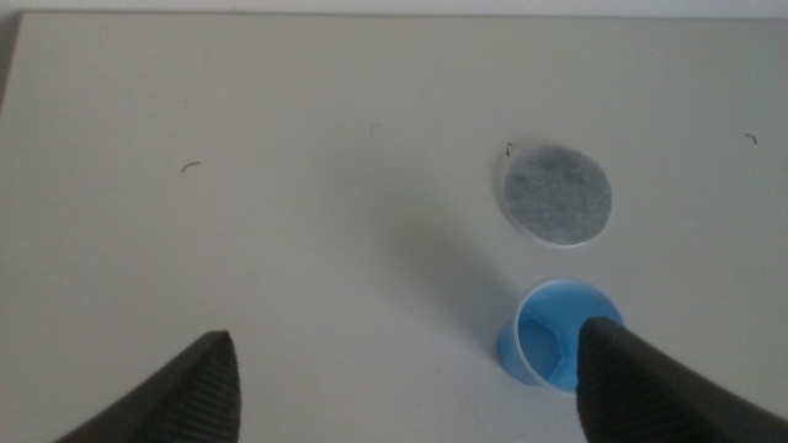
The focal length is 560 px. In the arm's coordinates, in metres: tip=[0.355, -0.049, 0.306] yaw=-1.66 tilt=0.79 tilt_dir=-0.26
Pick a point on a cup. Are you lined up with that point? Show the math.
Cup: at (560, 351)
Where the gripper would land if lowered vertically: (337, 435)
Gap right in the picture: about 0.159 m
Gap up in the picture: about 0.054 m
Picture right, in the arm's axes = (cos(yaw), sin(yaw)) = (cos(-1.66), sin(-1.66)) = (-0.089, -0.996)
Picture up, in the arm's axes = (-sin(yaw), cos(yaw)) = (0.996, -0.089)
Move = gap right * picture right + gap up * picture up = 0.159 * (-0.089, -0.996) + 0.054 * (0.996, -0.089) = (0.040, -0.163) m
Goal = tip + move = (0.355, -0.049) + (0.040, -0.163) = (0.395, -0.212) m
Distance to move = sqrt(0.040^2 + (-0.163)^2) = 0.168 m
Lined up (within 0.02 m)? 0.168 >= 0.02, so no
